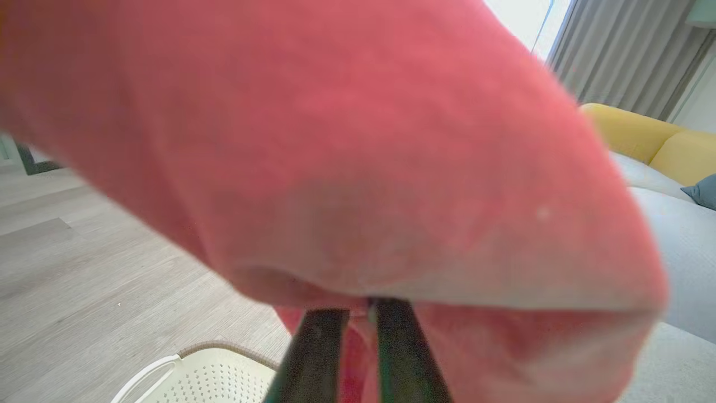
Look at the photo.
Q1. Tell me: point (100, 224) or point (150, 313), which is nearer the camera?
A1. Point (150, 313).

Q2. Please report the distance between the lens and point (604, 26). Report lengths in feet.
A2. About 8.2 ft.

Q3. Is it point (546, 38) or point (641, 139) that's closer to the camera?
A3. Point (641, 139).

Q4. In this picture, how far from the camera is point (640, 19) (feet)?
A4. About 7.7 ft.

